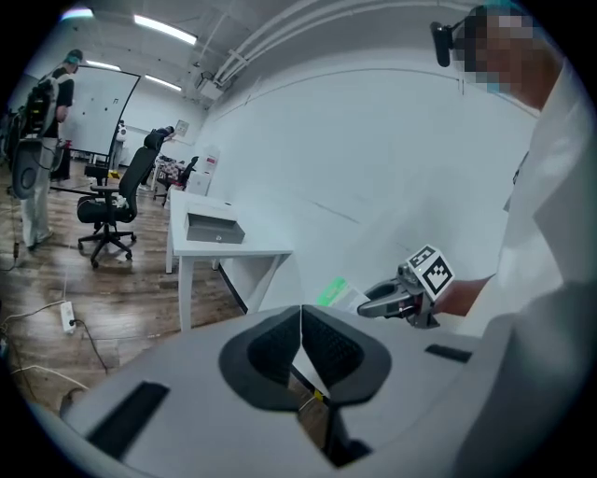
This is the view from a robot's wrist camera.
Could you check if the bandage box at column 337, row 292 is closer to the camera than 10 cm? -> nope
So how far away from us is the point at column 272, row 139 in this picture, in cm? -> Close to 104.6 cm.
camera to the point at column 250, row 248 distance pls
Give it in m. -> It's roughly 0.609 m from the lens.
